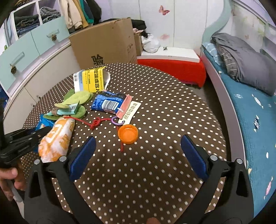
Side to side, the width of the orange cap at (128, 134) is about 1.2 in.
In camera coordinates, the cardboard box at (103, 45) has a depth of 24.4 in.
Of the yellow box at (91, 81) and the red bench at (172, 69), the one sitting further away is the red bench.
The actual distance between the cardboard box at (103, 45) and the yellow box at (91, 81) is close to 21.6 in.
